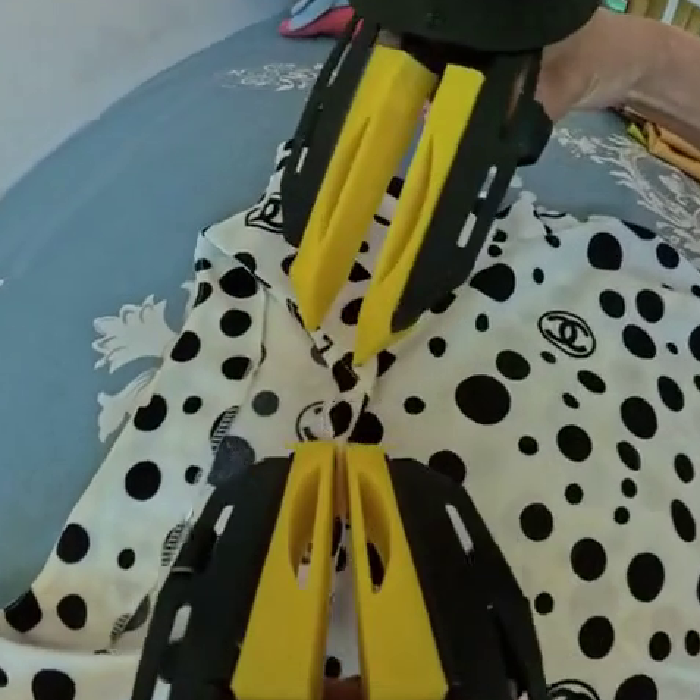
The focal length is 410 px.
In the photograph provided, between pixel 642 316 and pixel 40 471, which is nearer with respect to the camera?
pixel 40 471

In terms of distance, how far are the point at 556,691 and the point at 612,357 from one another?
19.8 cm

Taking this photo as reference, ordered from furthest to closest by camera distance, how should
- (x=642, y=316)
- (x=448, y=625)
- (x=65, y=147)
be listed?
1. (x=65, y=147)
2. (x=642, y=316)
3. (x=448, y=625)

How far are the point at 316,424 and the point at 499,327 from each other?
125 mm

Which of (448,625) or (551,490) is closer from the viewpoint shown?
(448,625)

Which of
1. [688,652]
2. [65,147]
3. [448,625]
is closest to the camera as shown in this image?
[448,625]

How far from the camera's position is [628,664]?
139mm

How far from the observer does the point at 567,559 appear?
17.0cm

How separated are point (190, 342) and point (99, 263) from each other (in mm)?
125

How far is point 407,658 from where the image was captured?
0.184 ft

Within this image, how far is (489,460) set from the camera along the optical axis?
0.654 feet

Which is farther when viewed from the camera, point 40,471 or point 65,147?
point 65,147

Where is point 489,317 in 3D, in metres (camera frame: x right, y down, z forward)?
(0.084, -0.022, 0.247)

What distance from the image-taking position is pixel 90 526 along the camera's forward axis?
0.169 meters

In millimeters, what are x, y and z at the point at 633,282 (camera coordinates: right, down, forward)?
(203, -60, 265)

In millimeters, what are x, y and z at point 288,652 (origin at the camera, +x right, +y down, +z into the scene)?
(-11, 50, 56)

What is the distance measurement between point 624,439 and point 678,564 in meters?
0.080

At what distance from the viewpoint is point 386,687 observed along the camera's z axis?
0.051 metres

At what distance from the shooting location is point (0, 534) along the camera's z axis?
0.169 meters

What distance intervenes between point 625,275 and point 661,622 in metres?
0.232

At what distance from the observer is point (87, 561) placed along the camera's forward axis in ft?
0.529

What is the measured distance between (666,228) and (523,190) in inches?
5.95

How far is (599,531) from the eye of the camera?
0.178m
